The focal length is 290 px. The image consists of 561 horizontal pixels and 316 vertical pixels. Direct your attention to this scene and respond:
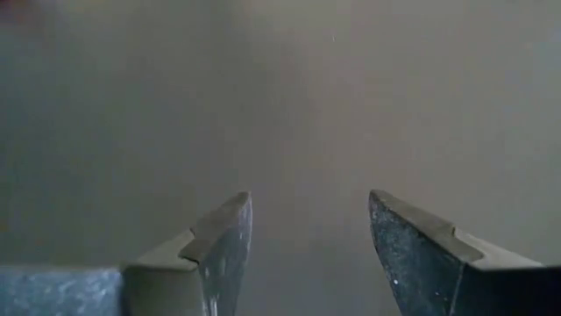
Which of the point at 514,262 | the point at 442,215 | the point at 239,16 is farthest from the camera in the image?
the point at 239,16

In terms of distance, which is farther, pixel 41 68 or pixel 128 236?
pixel 41 68

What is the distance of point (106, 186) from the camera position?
0.831ft

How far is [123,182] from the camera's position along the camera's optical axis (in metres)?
0.25

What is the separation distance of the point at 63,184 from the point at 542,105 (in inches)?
15.68

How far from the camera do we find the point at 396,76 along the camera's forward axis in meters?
0.23

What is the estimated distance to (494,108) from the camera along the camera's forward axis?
8.02 inches

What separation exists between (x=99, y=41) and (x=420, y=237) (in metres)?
0.38

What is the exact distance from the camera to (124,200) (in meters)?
0.24

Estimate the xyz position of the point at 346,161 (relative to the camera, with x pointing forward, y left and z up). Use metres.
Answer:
(0.214, -0.051, -0.004)

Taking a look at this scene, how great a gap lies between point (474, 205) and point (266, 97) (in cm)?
17.5

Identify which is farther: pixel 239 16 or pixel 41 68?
pixel 41 68

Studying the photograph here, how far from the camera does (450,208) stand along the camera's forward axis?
189 mm

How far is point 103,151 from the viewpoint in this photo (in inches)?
10.50

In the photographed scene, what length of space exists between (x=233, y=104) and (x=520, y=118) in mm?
218

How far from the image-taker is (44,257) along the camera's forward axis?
0.24m

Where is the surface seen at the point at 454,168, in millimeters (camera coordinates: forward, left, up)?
(196, -122, -9)

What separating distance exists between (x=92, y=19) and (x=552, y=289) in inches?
17.12

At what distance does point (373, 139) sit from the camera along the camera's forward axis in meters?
0.21

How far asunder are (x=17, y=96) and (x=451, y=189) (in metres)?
0.45

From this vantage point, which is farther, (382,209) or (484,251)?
(382,209)

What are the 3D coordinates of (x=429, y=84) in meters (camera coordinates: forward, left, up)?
(0.220, -0.118, 0.056)

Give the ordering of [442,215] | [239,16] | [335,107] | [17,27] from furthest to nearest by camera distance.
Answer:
1. [17,27]
2. [239,16]
3. [335,107]
4. [442,215]
